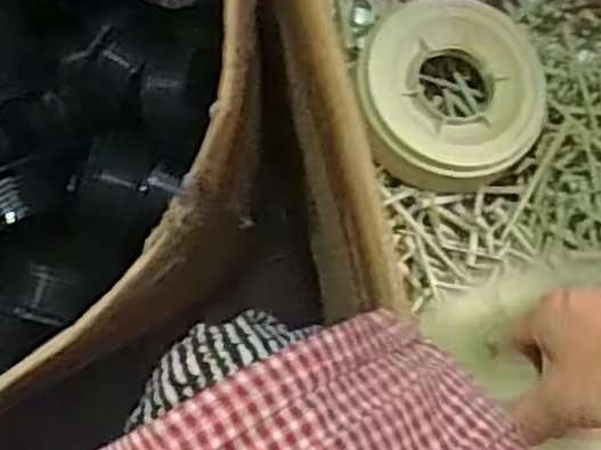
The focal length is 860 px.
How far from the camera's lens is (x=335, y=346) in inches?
11.94

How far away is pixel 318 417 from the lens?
0.928ft

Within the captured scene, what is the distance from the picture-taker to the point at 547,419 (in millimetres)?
438

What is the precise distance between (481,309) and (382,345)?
0.260 metres

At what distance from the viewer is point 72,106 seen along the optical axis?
1.620ft

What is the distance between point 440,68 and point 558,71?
0.111 metres

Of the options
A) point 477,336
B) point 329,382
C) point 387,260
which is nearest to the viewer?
point 329,382

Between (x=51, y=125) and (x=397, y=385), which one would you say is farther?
(x=51, y=125)

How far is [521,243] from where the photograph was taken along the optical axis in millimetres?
722

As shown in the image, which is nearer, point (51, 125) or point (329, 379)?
point (329, 379)

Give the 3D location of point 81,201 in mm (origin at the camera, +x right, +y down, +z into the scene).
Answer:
(-123, -13, 487)

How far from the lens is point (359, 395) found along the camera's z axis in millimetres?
301

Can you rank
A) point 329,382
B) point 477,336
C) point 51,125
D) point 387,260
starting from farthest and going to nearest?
point 477,336 > point 51,125 > point 387,260 > point 329,382

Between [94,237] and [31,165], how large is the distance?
5.2cm

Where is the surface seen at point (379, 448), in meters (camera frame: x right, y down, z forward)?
(0.027, 0.076, 0.290)

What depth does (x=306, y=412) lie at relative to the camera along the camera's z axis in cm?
28.2

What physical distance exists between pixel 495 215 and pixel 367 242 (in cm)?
32.3

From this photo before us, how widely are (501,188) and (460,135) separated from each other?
0.074 metres

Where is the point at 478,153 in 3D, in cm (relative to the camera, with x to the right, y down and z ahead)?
(14.5, -5.8, 69.1)

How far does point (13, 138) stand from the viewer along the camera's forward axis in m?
0.473

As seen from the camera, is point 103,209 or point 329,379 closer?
point 329,379

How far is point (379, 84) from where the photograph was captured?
0.685 meters

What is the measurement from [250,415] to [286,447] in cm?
1.6
